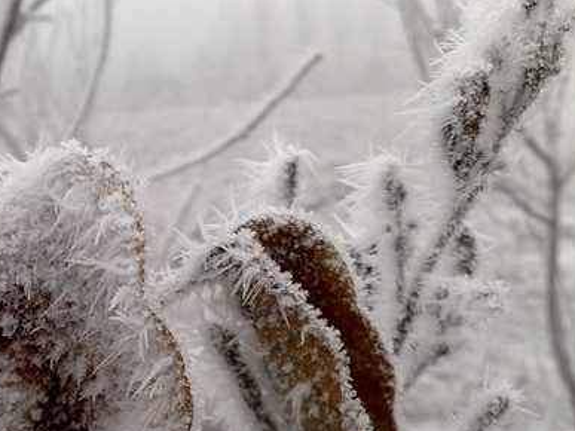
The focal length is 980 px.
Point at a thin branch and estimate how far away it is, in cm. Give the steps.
Pixel: (245, 124)
Opposite edges: (152, 180), (321, 58)
Size in the image = √((321 - 152)² + (180 - 58)²) = 208 px
True size ≈ 10.0 cm
Distance = focal length · true size / size in the image = 980 · 10.0 / 208 = 47.1 cm
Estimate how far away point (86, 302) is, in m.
0.18
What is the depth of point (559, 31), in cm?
19.4
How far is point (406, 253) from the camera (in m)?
0.22
